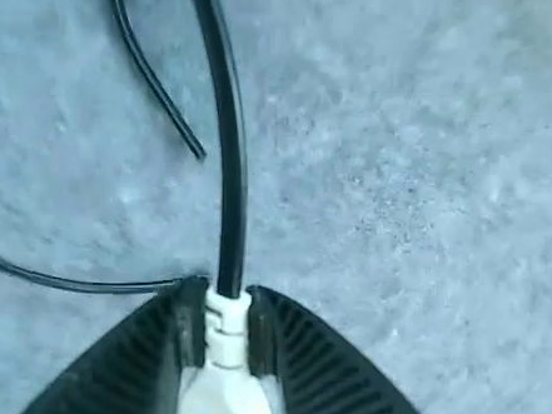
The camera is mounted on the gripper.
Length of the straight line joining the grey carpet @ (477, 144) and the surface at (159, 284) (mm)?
The Euclidean distance from the grey carpet @ (477, 144) to the surface at (159, 284) measures 125 millimeters.
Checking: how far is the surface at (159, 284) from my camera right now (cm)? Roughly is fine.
From the viewpoint of this photo, the surface at (159, 284) is 20 centimeters away.
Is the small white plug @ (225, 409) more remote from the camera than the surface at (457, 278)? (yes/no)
No
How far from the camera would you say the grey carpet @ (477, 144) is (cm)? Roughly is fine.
The grey carpet @ (477, 144) appears at a camera distance of 20 centimeters.
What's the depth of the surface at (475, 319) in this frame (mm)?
The surface at (475, 319) is at a depth of 224 millimeters.
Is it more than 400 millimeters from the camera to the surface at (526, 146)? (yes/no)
No
